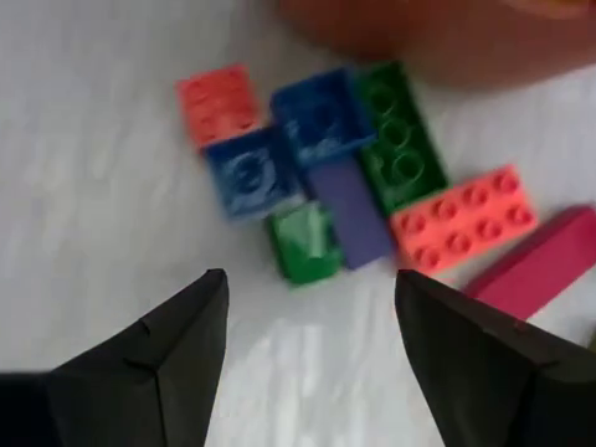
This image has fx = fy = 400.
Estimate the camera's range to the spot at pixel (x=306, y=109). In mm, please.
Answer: Roughly 171 millimeters
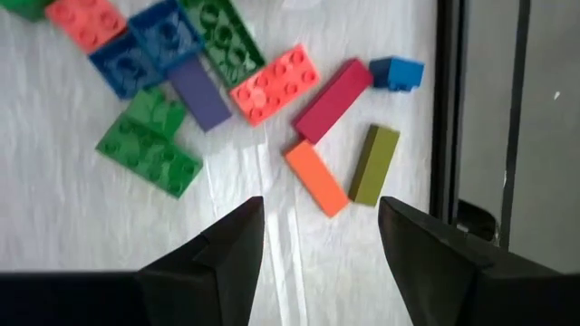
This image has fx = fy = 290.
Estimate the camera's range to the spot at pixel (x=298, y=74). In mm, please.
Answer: Roughly 222 millimeters
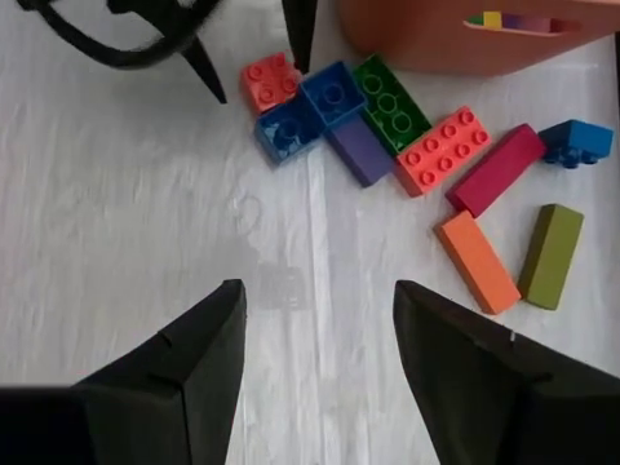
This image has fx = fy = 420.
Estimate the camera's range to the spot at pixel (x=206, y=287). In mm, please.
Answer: Roughly 277 millimeters
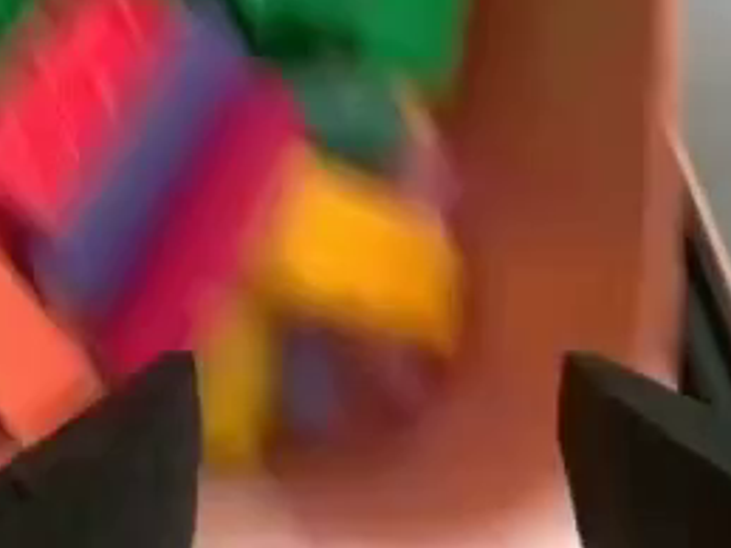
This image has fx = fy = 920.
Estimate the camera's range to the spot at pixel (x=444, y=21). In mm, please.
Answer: Roughly 271 millimeters
